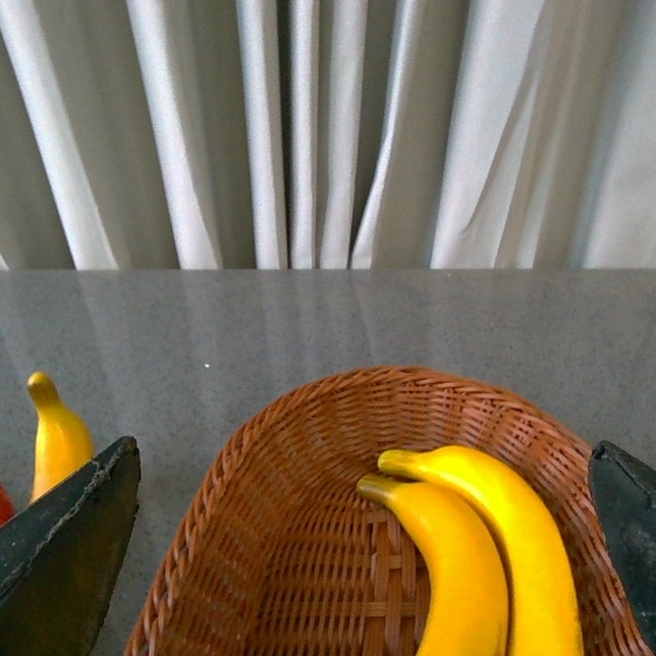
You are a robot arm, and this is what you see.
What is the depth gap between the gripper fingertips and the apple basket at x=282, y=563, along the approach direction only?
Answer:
139 mm.
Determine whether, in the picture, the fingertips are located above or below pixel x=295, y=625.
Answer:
Above.
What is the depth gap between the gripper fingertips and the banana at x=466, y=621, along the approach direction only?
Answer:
77 mm.
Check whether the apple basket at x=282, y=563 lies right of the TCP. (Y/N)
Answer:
N.
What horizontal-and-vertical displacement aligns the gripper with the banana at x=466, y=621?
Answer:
Right 61 mm, down 174 mm.
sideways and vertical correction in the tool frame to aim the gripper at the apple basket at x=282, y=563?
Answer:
Left 31 mm, down 215 mm.
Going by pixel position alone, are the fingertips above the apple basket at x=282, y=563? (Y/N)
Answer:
Y.
